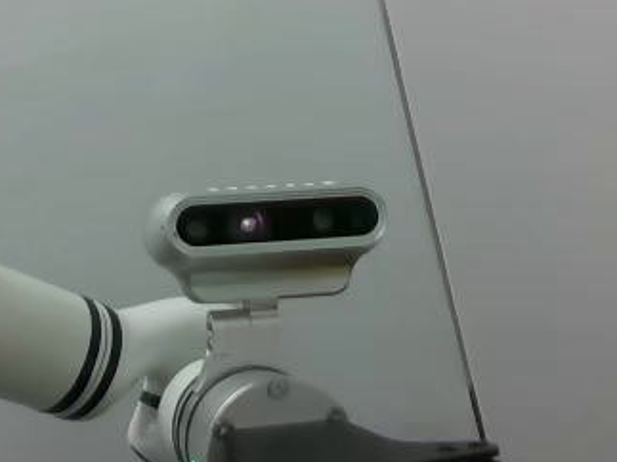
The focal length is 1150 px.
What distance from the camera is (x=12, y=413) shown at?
72.0 cm

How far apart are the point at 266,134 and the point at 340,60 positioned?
66 millimetres

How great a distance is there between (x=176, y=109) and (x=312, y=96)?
0.086m

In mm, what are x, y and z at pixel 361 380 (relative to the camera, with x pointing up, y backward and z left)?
(-95, -739, -34)

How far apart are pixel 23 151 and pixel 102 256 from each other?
8.2 centimetres

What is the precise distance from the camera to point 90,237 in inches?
28.19

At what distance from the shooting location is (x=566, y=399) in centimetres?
75.1

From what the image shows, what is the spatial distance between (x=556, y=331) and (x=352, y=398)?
135 millimetres

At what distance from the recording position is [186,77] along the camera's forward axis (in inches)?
28.30

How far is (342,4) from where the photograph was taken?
728mm

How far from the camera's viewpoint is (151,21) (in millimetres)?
715

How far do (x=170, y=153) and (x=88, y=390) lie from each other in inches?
9.12

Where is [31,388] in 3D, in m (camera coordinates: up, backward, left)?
(-0.070, -0.508, 0.123)

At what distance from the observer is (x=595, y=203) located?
748mm

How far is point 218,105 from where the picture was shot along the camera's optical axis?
28.42 inches

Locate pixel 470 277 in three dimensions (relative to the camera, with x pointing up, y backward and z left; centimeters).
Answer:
(-3.0, -74.3, -10.2)

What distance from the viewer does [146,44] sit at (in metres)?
0.715

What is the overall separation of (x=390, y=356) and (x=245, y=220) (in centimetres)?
28.3
